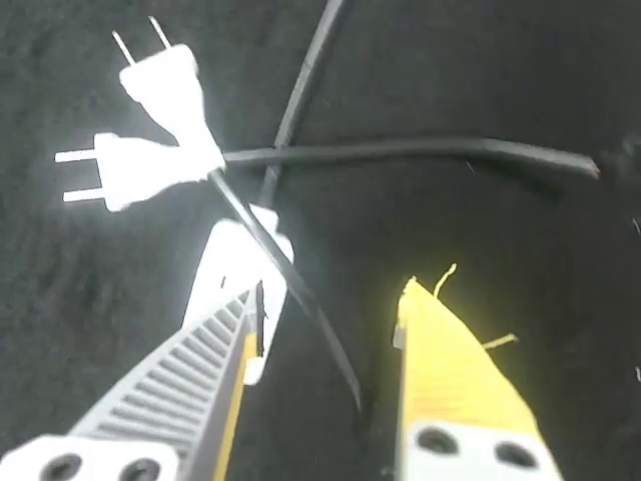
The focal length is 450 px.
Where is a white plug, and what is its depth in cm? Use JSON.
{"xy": [136, 167], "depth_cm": 14.3}
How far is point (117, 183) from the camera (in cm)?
14.3
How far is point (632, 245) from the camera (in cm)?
17.6
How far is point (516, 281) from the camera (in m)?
0.174
